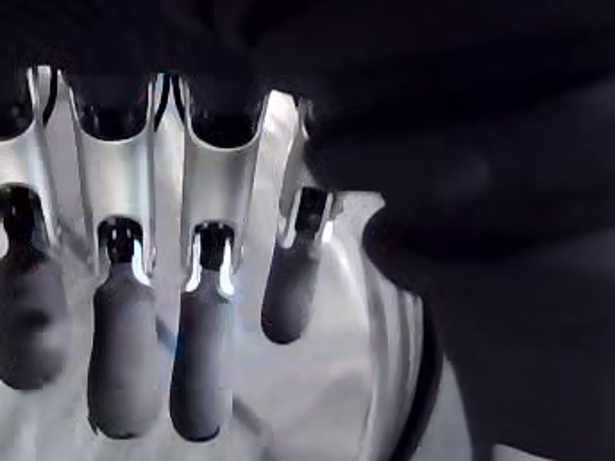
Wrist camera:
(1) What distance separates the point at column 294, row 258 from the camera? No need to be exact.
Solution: Maybe 16 cm.
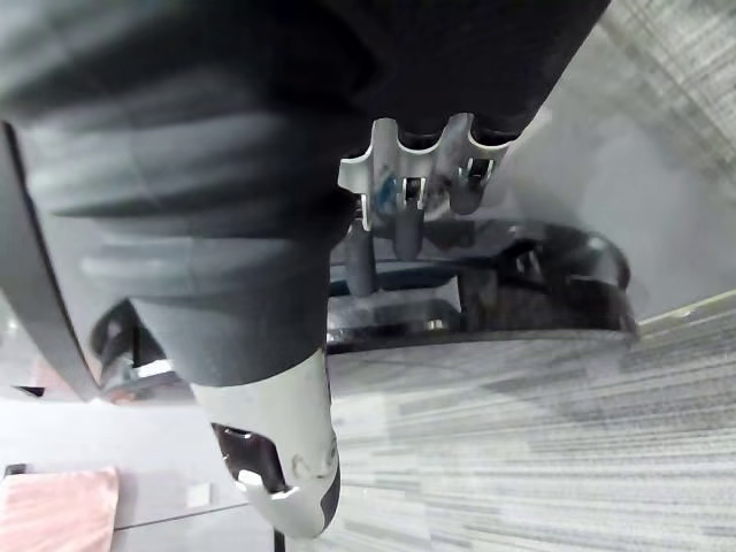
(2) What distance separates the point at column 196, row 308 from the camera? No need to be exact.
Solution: Maybe 6 cm.
